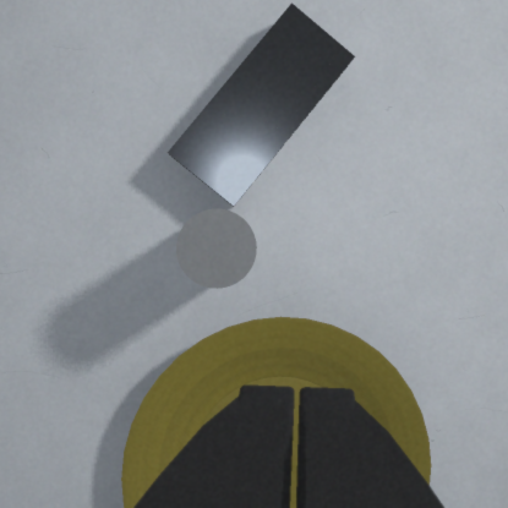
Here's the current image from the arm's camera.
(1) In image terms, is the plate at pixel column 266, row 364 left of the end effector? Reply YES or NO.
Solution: YES
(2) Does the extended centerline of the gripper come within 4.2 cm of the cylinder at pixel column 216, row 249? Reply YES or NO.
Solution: NO
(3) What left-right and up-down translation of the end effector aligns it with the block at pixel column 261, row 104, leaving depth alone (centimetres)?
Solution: Shift it 3.0 cm left and 0.3 cm up.
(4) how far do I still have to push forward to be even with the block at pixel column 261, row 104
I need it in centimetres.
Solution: About 32.7 cm along the axis.
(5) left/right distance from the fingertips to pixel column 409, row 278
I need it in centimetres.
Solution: 7.5 cm right or so.
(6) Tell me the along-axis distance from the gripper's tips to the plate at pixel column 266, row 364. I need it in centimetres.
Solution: Estimated 29.0 cm.
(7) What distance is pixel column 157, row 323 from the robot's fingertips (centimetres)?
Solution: The fingertips are 34.7 cm from pixel column 157, row 323.
